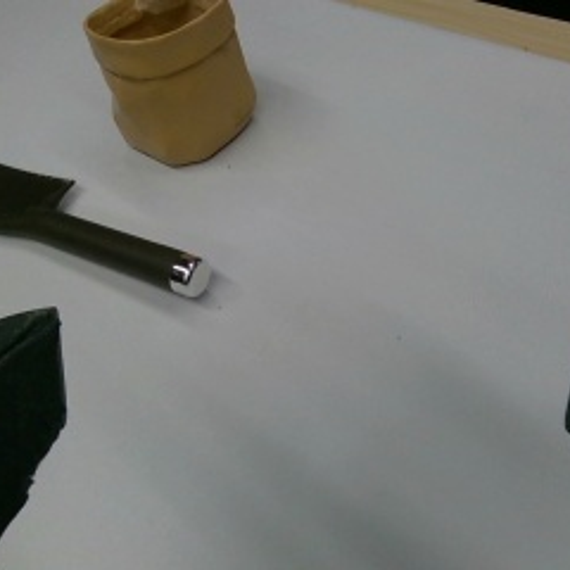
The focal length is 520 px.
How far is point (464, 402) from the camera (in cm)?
19.6
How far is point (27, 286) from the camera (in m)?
0.261
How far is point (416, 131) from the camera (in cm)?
29.9
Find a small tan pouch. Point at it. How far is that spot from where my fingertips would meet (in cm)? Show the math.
Where the fingertips would meet: at (303, 315), depth ≈ 11.2 cm
Small tan pouch: at (165, 41), depth ≈ 24.7 cm
Forward = object depth - fingertip depth = 24.7 - 11.2 = 13.5 cm
Right of the fingertips ≈ -5.6 cm
Down from the fingertips ≈ -12.3 cm
Total distance = sqrt(forward^2 + right^2 + down^2) = sqrt(13.5^2 + (-5.6)^2 + (-12.3)^2) = 19.1 cm
